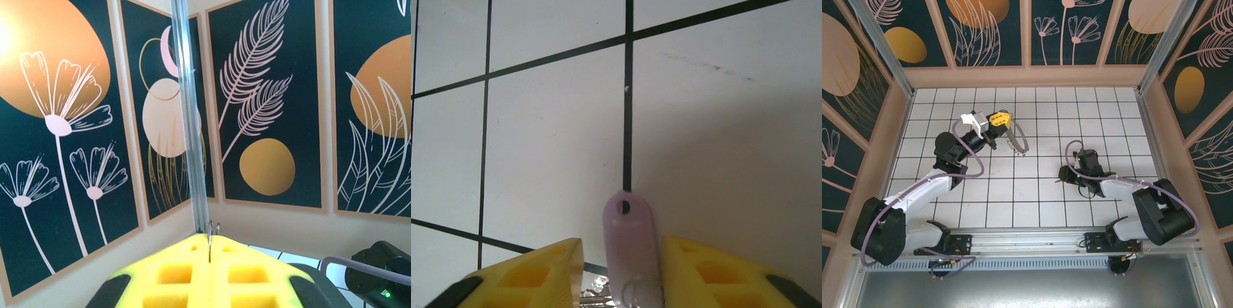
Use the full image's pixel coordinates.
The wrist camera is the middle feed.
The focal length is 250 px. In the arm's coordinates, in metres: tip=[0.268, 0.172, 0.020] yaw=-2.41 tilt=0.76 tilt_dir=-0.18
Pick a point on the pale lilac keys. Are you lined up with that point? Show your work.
Pale lilac keys: pixel (628, 228)
Where the gripper would land if lowered straight down: (632, 245)
Offset right in the image ≈ -0.001 m
Offset up in the image ≈ 0.006 m
Image right, in the arm's axes = (cos(yaw), sin(yaw)) = (cos(-2.41), sin(-2.41)) = (-0.744, -0.668)
Image up, in the arm's axes = (-sin(yaw), cos(yaw)) = (0.668, -0.744)
Move = offset right × image right + offset up × image up = -0.001 × (-0.744, -0.668) + 0.006 × (0.668, -0.744) = (0.005, -0.004) m
New position = tip + move = (0.268, 0.172) + (0.005, -0.004) = (0.273, 0.168) m
Length of the move = √(0.005² + (-0.004)²) = 0.006 m
Lined up (within 0.02 m)? 0.006 < 0.02, so yes
